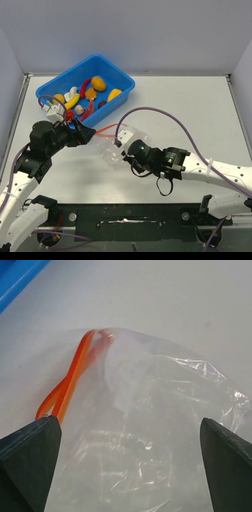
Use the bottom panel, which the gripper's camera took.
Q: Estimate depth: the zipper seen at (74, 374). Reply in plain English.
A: The zipper seen at (74, 374) is at a depth of 34 cm.
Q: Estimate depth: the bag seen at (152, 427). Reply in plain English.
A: The bag seen at (152, 427) is at a depth of 42 cm.
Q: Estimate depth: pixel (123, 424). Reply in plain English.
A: Pixel (123, 424) is at a depth of 39 cm.
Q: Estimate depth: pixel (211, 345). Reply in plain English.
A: Pixel (211, 345) is at a depth of 54 cm.
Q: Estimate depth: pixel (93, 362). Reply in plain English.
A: Pixel (93, 362) is at a depth of 39 cm.
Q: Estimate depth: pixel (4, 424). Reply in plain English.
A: Pixel (4, 424) is at a depth of 31 cm.
